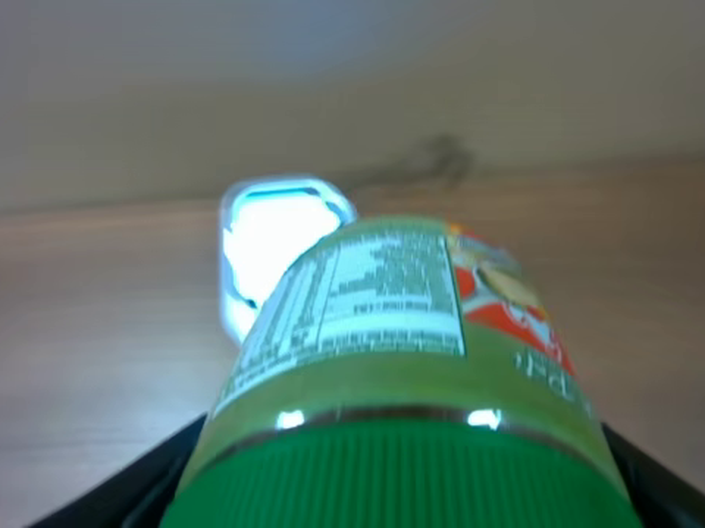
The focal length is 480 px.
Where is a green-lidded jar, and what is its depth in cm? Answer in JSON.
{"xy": [401, 418], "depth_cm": 5.8}
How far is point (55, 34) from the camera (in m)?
0.311
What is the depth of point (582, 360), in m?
0.346
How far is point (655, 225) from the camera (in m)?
0.386
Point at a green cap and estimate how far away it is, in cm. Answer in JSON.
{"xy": [379, 471], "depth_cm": 5.3}
